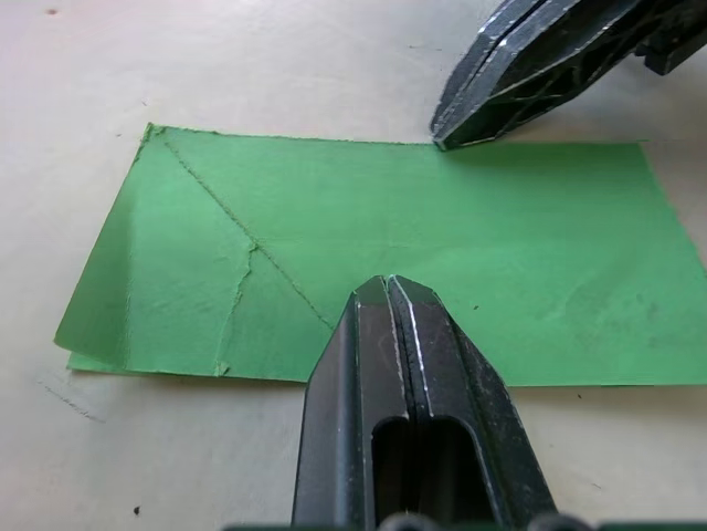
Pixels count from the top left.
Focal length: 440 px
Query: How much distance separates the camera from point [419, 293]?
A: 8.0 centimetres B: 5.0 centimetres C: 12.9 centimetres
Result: A
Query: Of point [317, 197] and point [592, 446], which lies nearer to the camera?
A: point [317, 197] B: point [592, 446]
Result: B
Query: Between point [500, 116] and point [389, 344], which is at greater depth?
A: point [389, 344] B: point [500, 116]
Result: B
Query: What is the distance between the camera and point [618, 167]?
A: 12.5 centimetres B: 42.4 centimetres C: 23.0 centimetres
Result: A
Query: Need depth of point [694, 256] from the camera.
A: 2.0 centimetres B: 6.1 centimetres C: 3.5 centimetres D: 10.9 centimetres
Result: D
